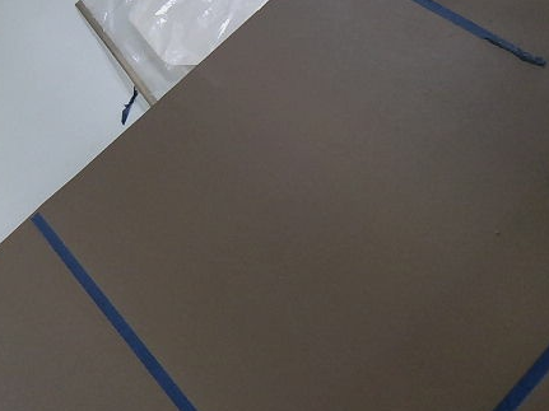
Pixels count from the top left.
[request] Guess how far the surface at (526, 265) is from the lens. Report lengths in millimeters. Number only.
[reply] 439
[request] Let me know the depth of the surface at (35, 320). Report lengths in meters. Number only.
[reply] 0.511
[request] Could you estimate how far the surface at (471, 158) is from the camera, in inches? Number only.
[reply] 19.0
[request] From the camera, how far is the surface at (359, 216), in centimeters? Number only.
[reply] 48.4
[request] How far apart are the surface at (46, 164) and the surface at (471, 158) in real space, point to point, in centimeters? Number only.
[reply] 49.1
